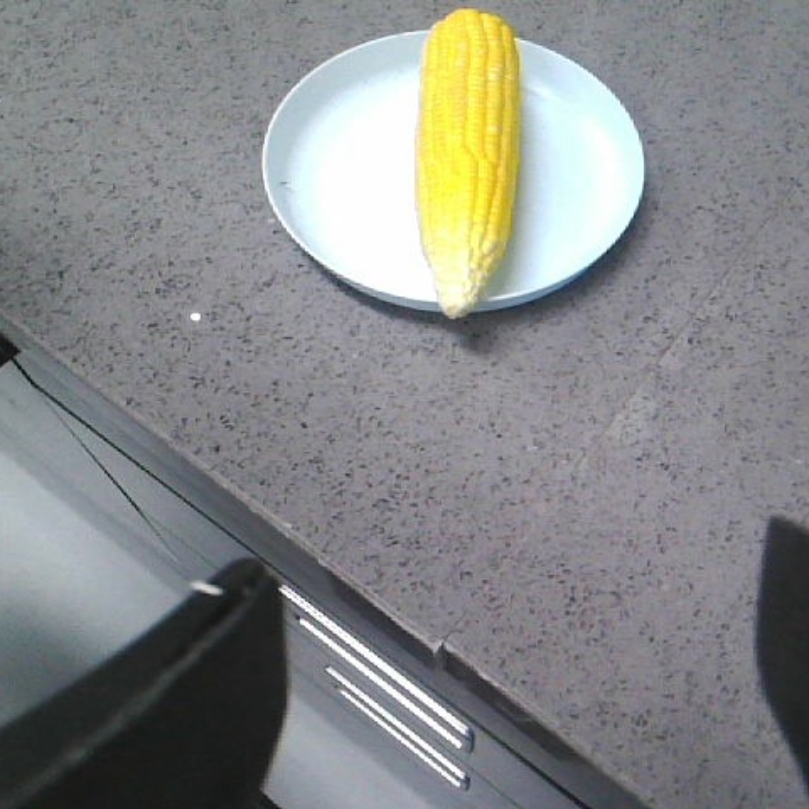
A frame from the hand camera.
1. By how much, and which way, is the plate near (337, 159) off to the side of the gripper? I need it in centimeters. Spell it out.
Nine centimetres to the left.
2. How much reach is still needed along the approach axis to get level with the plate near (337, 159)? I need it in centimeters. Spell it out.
Thirty-three centimetres.
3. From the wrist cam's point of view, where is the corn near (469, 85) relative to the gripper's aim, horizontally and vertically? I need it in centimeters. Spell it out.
Two centimetres to the left and seven centimetres up.
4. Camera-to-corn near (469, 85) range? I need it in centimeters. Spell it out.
Thirty-eight centimetres.
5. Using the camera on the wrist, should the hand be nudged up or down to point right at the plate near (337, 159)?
Up.
